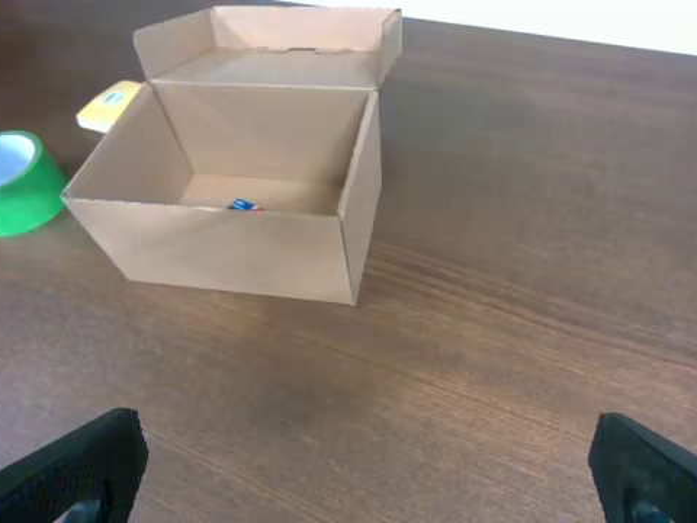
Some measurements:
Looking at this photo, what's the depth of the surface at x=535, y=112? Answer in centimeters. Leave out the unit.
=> 48.4
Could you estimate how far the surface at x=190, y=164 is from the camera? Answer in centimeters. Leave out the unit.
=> 45.9
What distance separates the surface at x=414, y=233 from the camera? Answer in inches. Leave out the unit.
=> 15.7
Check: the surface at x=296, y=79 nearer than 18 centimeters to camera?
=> nope
